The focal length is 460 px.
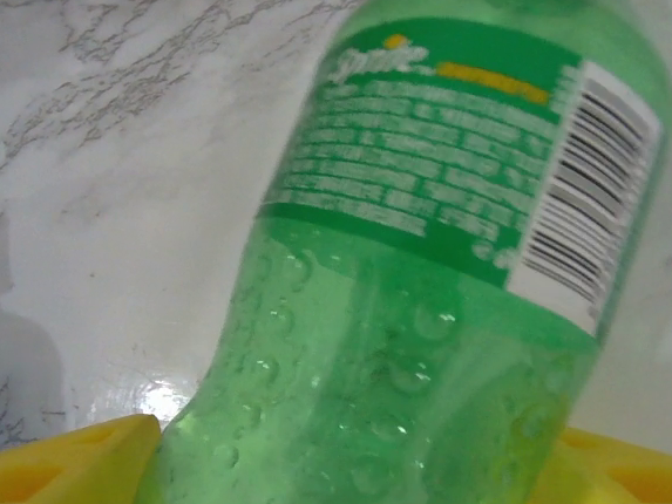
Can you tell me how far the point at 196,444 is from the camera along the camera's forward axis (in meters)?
0.07

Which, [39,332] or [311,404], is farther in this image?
[39,332]

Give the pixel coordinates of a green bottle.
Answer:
(427, 271)

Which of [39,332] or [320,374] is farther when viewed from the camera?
[39,332]

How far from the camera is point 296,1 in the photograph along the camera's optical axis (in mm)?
130

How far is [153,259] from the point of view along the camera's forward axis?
0.428 ft

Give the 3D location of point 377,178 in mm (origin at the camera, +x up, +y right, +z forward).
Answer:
(10, 6, 66)

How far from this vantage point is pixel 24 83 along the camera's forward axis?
5.85 inches

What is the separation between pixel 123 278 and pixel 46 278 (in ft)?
0.09

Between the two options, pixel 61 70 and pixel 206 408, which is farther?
pixel 61 70

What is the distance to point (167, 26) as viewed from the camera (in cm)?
13.9

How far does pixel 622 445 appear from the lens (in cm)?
7.6

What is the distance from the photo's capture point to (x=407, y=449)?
6.0cm

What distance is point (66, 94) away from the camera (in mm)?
144

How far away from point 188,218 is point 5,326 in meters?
0.07

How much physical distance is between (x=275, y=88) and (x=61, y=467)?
0.10 m

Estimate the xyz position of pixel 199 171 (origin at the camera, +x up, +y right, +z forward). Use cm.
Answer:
(2.3, -3.8, 13.0)
